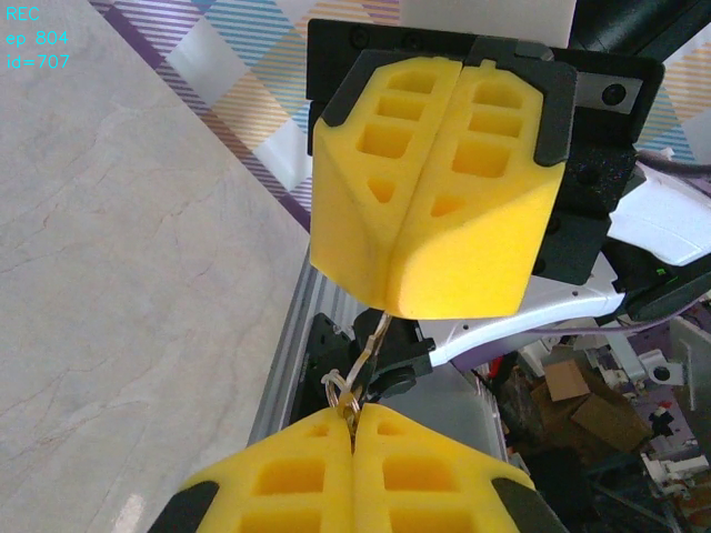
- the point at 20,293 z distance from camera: 302 millimeters
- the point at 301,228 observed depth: 676 millimeters
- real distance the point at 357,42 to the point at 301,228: 553 millimeters
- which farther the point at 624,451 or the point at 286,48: the point at 624,451
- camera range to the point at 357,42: 129 millimeters
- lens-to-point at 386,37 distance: 124 millimeters
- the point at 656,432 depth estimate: 3212 millimeters
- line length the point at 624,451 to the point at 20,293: 3637 millimeters
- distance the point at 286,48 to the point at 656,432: 3843 millimeters
